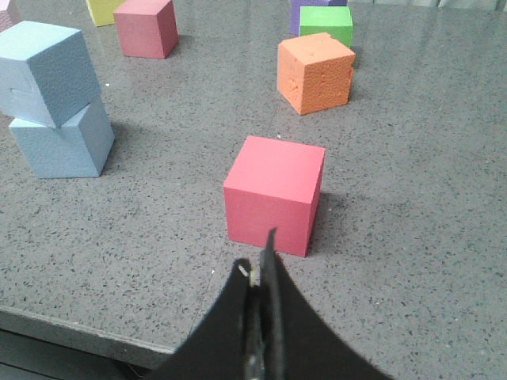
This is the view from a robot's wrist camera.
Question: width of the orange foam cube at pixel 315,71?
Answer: about 84mm

